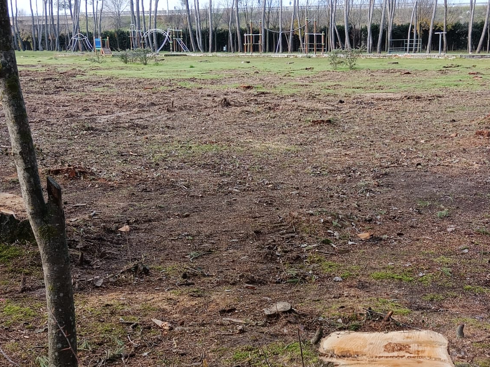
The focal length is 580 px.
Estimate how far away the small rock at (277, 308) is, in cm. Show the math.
Opposite edges: (263, 312), (291, 304)
True span ≈ 20.5 cm
Span in pixels = √((291 − 263)² + (312 − 304)²) = 29 px
Distance = focal length × true span / span in pixels = 580 × 20.5 / 29 = 410.0 cm
